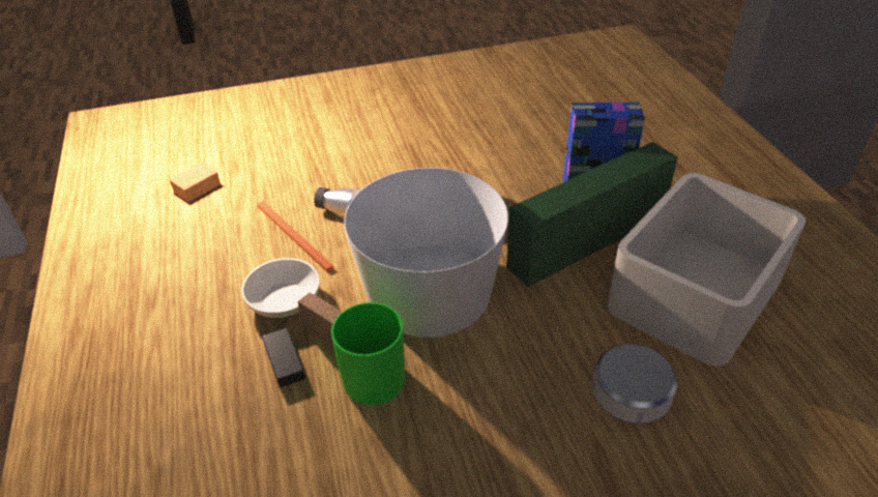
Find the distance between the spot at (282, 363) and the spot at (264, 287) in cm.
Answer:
~14.0 centimetres
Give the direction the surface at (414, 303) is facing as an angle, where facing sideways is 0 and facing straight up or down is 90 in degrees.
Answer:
~8°
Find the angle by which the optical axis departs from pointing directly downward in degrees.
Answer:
~48°
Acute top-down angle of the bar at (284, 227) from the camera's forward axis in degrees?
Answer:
~39°
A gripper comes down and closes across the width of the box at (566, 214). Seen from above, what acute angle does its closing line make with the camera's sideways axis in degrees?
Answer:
~58°
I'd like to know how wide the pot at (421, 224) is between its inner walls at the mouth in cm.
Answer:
~18.6 centimetres
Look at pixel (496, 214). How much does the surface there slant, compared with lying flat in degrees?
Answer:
~83°
